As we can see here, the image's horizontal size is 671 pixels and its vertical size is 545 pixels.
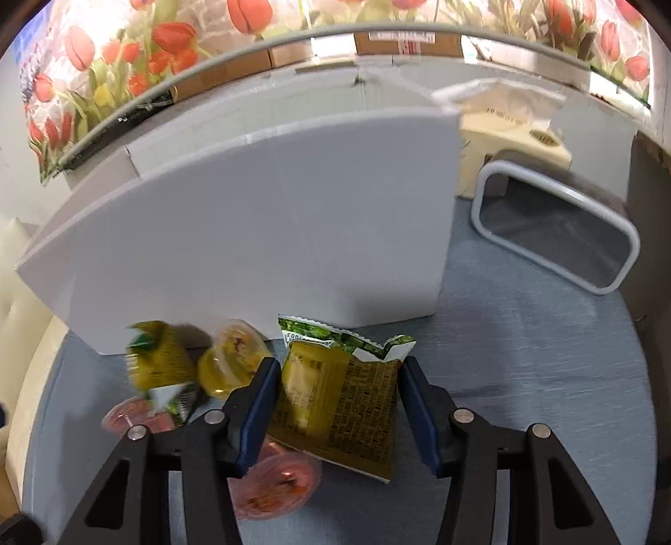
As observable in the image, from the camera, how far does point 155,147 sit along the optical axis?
0.240m

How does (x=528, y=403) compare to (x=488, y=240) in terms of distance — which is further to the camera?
(x=488, y=240)

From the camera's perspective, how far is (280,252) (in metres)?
0.112

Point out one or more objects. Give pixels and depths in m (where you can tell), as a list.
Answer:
- pink jelly cup [132,420]
- larger green-and-yellow packet [337,405]: 0.097 m
- grey-rimmed tray [560,235]: 0.177 m
- yellow jelly cup [232,360]: 0.125 m
- small green packet [161,364]: 0.111 m

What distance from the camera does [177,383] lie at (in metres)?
0.113

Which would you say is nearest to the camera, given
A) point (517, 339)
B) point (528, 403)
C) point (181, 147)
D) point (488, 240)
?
point (528, 403)

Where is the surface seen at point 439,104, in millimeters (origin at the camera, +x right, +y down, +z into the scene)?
(39, -65, 85)

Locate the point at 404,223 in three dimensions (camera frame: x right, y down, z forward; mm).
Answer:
(28, -20, 106)

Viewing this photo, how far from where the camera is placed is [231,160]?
81mm

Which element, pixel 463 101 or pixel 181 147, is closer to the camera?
pixel 463 101

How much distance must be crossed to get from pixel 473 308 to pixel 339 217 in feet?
0.368

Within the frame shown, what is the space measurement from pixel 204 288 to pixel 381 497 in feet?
0.434

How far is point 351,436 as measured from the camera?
3.68 inches

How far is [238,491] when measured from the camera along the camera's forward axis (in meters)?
0.086

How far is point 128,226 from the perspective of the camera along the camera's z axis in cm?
9.1

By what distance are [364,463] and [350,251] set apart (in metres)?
0.088

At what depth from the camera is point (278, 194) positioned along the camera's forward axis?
9.3 centimetres
